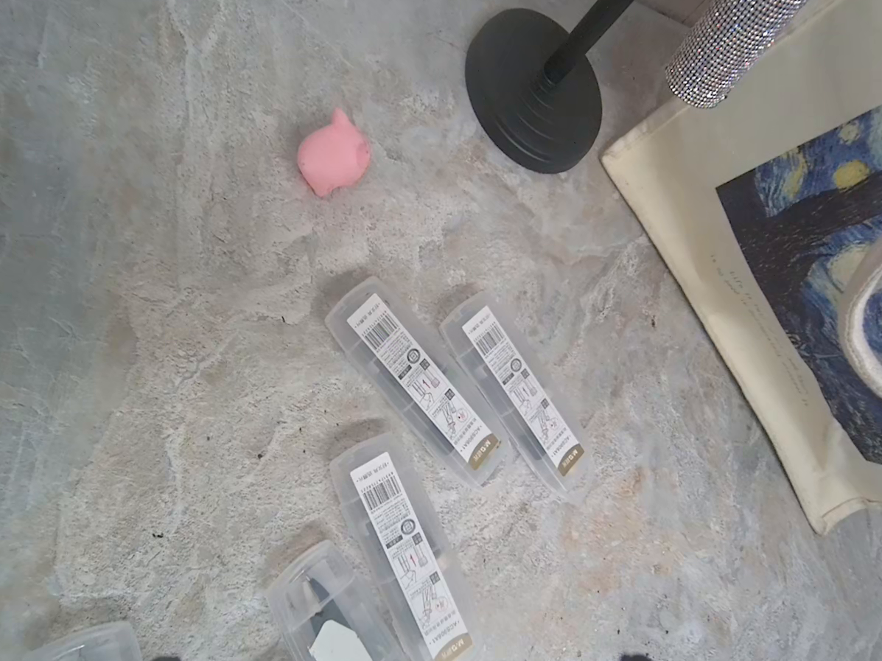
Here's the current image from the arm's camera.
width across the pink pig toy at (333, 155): 3.9 cm
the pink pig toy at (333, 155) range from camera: 27.5 cm
